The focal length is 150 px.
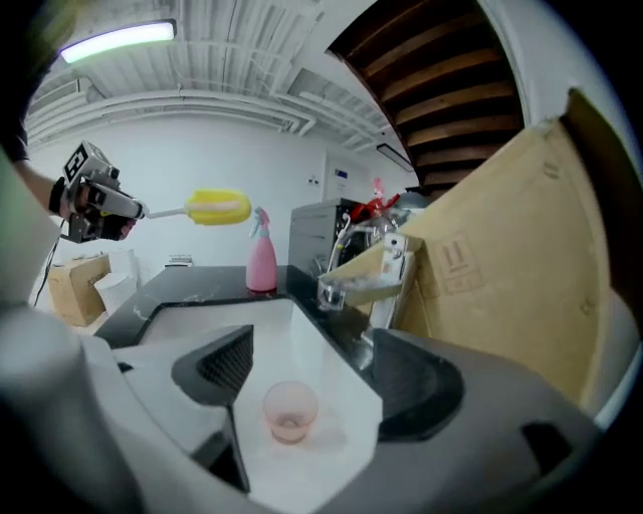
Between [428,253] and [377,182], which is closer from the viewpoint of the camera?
[428,253]

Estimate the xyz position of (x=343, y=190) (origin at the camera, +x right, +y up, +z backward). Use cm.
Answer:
(51.1, 117.3, -259.6)

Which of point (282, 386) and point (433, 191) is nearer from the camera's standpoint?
point (282, 386)

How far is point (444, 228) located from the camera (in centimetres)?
14.5

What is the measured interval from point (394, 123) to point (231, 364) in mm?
1994

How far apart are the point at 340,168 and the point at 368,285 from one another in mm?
2850

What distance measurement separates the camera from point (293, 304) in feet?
1.197

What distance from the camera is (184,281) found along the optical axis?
1.109ft

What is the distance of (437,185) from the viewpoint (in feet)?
4.898

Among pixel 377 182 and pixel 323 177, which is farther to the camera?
pixel 323 177

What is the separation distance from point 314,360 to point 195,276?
1.332 feet

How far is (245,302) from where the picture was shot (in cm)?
31.8

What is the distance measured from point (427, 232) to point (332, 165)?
2.716 m

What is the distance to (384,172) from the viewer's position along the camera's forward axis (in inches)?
116.77

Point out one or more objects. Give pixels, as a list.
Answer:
- cup [290, 410]

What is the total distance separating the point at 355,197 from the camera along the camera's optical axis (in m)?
2.741

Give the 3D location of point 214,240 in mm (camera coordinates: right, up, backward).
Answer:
(-1316, 188, -1772)

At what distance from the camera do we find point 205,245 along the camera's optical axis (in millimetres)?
1723
